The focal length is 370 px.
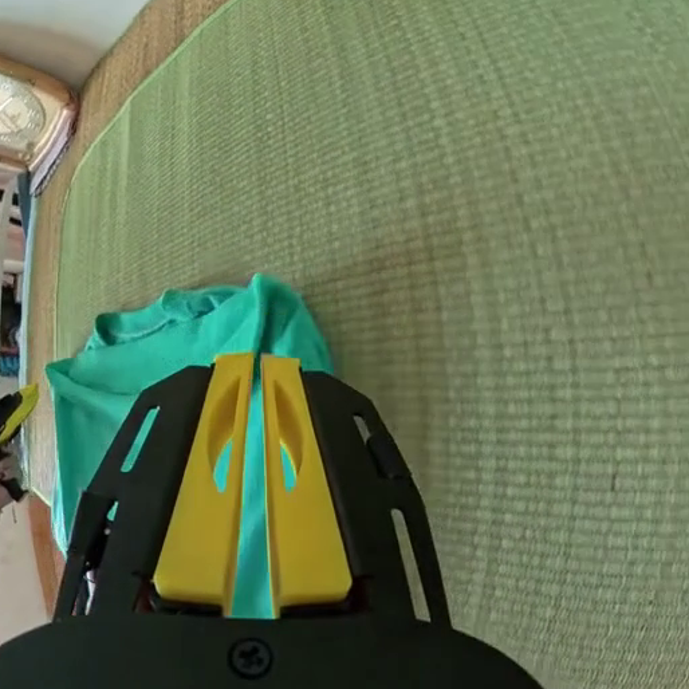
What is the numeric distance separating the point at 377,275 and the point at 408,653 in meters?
0.223

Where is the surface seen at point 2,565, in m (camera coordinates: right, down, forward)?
(-2.484, 1.697, 1.662)

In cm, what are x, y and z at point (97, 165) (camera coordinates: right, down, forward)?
(-42.4, -34.0, 53.0)

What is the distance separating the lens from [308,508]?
7.2 cm

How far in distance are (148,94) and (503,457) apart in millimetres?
626

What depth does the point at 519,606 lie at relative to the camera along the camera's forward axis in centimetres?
18.0

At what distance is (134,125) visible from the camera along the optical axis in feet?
1.490

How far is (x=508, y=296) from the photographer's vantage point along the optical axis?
205mm

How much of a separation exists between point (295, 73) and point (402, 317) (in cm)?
25.3

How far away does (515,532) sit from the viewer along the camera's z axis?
190 millimetres

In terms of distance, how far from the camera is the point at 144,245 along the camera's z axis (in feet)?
1.370

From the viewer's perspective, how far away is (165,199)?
1.301ft

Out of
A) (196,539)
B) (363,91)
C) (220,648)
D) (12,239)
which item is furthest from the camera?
(12,239)

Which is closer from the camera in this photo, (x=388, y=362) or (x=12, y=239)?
(x=388, y=362)

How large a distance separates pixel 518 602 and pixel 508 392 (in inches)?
4.87

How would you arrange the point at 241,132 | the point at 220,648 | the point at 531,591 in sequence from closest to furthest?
the point at 220,648
the point at 531,591
the point at 241,132

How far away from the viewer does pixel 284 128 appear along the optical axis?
0.990 feet

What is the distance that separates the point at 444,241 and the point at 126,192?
0.464 metres

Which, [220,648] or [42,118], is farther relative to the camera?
[42,118]

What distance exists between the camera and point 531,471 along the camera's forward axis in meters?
0.190

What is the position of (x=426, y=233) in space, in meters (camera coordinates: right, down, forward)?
(0.054, -0.069, 0.233)

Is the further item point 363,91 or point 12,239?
point 12,239

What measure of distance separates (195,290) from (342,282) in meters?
0.156
